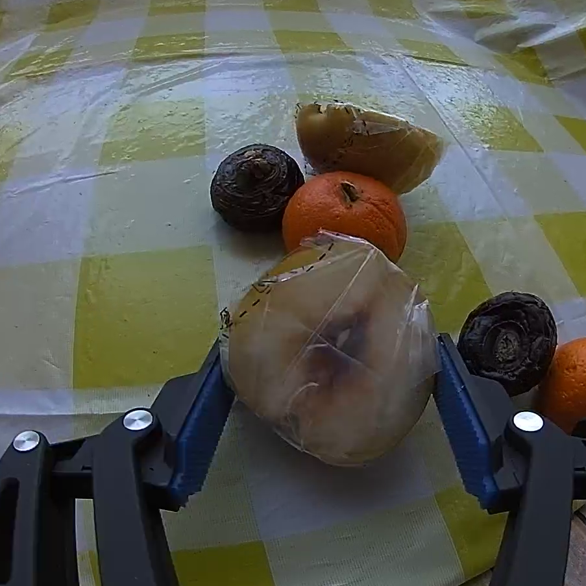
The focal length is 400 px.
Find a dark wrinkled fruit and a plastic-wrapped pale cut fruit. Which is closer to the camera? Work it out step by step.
Dark wrinkled fruit: pixel (256, 185), depth ≈ 15.1 cm
Plastic-wrapped pale cut fruit: pixel (332, 355), depth ≈ 10.5 cm
Depths: 10.5 < 15.1
Closer: plastic-wrapped pale cut fruit
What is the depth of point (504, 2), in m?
0.379
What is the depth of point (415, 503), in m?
0.108
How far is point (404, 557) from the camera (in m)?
0.095
